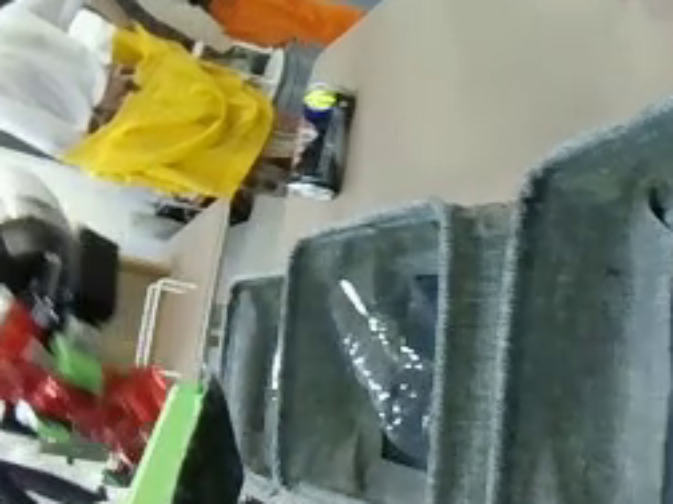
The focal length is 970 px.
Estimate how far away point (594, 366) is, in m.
0.521
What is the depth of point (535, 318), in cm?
51.0
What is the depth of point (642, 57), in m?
0.609
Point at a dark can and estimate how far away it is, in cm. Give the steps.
Position in the image: (319, 164)
Opposite edges: (312, 198), (333, 88)
Apparent size = sqrt((333 - 312)^2 + (198 - 88)^2) = 112 px
True size: about 13.2 cm
Distance = focal length * true size / apparent size = 970 * 13.2 / 112 = 114.3 cm
